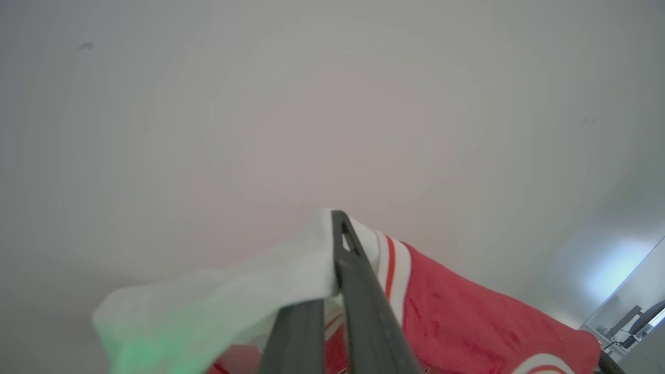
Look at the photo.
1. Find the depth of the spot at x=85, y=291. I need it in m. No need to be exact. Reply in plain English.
The range from the camera to the spot at x=85, y=291 is 0.22 metres.
